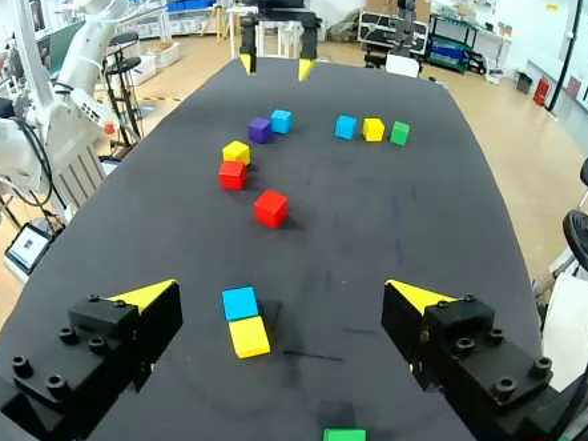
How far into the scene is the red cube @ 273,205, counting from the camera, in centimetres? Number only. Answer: 33.6
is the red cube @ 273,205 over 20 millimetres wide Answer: Yes.
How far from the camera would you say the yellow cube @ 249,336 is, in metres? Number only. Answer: 0.220
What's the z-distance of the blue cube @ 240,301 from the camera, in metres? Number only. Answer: 0.244
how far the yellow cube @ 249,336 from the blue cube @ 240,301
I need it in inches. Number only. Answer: 1.4
